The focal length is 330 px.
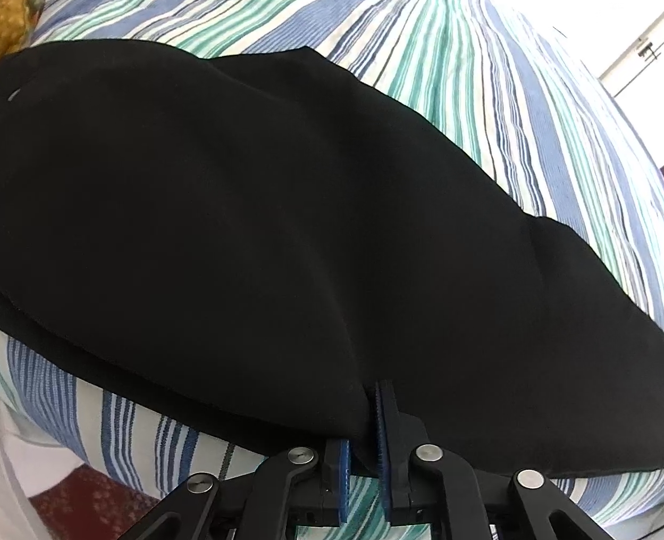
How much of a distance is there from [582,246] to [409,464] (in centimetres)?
24.3

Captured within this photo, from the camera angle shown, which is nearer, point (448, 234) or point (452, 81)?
point (448, 234)

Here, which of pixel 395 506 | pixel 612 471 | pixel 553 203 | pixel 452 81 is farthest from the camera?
pixel 452 81

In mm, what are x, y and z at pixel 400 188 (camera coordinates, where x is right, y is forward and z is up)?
(37, 177, 46)

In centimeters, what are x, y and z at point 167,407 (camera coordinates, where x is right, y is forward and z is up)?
(-6.4, 10.6, -5.0)

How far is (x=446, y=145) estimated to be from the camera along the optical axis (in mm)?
210

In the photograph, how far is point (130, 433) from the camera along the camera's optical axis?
0.105 meters

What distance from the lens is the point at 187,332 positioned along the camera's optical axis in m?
0.093

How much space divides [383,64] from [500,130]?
14.2cm

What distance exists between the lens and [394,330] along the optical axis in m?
0.143

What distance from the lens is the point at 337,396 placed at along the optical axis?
9.2cm

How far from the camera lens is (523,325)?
165 millimetres

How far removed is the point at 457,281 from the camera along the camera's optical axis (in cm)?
16.2

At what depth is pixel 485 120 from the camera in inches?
11.82

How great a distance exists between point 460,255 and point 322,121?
116 millimetres

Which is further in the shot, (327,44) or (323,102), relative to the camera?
(327,44)

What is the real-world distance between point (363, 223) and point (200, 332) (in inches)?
3.89
